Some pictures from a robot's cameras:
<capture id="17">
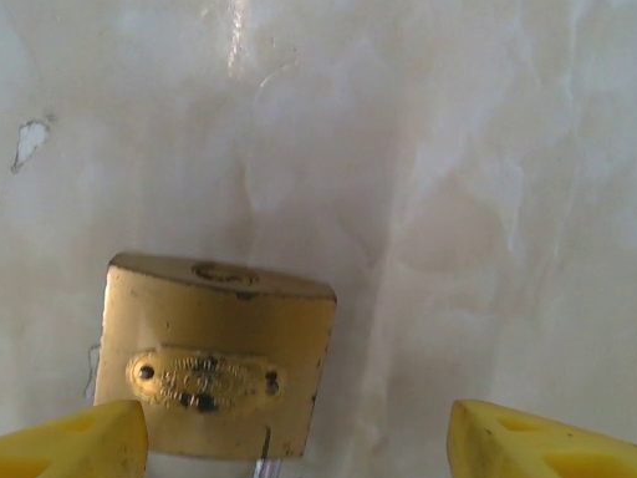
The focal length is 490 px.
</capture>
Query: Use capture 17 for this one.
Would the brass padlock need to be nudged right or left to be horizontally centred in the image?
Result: Right.
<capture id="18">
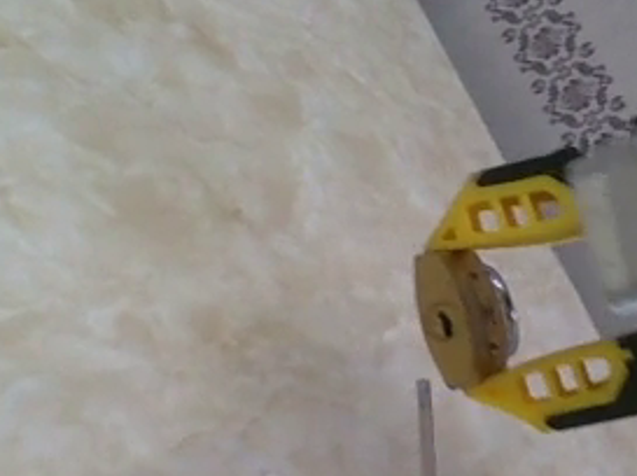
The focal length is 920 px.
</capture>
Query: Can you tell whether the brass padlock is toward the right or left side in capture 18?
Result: Right.
